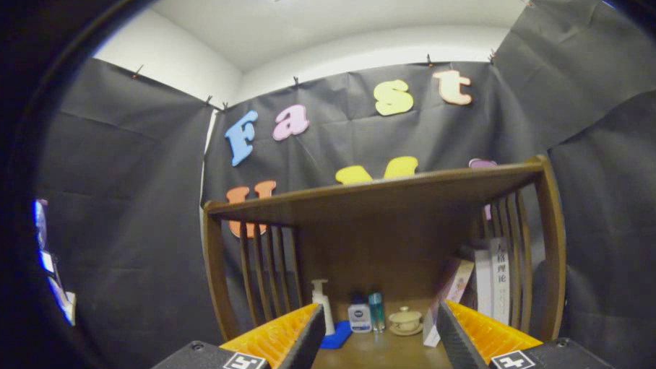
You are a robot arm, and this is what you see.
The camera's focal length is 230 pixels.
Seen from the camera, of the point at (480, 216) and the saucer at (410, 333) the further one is the point at (480, 216).
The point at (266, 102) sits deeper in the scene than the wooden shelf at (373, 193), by one thousand seven millimetres.
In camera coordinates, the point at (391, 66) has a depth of one thousand one hundred twenty-one millimetres.
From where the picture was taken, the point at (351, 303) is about five hundred thirty-four millimetres away.
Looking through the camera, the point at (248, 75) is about two thousand two hundred eighty-three millimetres away.
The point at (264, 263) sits five hundred thirty-six millimetres from the camera.
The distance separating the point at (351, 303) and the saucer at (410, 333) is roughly one hundred eighty millimetres.
